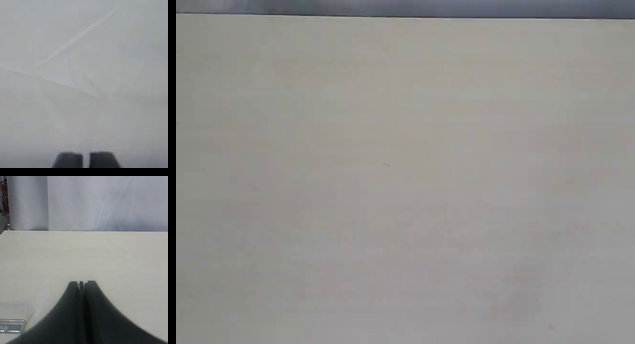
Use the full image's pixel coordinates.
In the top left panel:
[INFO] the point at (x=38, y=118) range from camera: 0.664 meters
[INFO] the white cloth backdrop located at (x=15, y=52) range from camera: 0.638 meters
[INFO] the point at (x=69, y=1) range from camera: 0.616 meters
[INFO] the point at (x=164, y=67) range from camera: 0.636 meters
